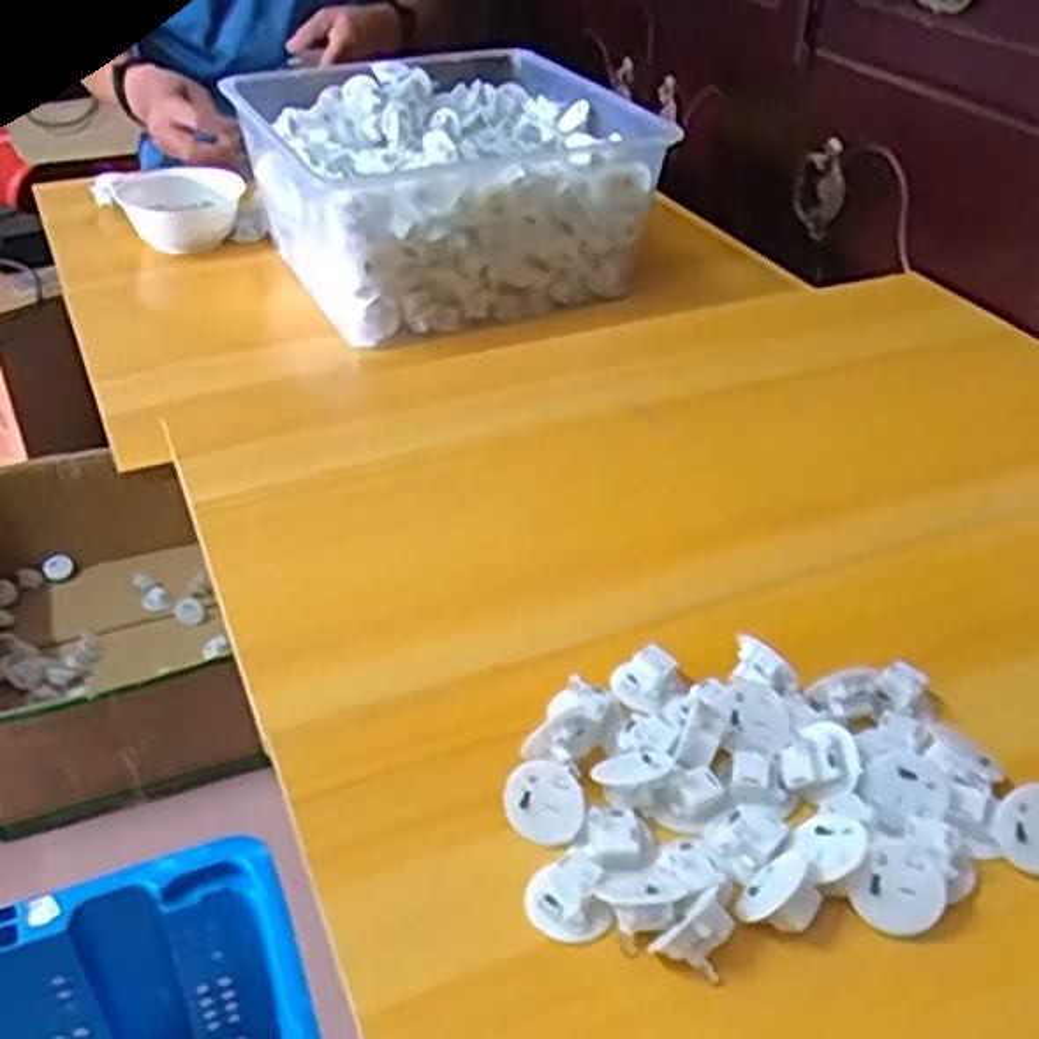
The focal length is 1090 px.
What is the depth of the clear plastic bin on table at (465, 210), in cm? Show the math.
Edges: (255, 181), (681, 138)
Real size ≈ 37.3 cm
Size in pixels = √((681 − 255)² + (181 − 138)²) = 428 px
Depth = focal length × real size ÷ size in pixels = 1090 × 37.3 ÷ 428 = 95.0 cm
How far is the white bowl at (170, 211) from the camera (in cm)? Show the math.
Edges: (94, 190), (246, 190)
Real size ≈ 14.3 cm
Size in pixels = 246 − 94 = 152 px
Depth = focal length × real size ÷ size in pixels = 1090 × 14.3 ÷ 152 = 102.5 cm
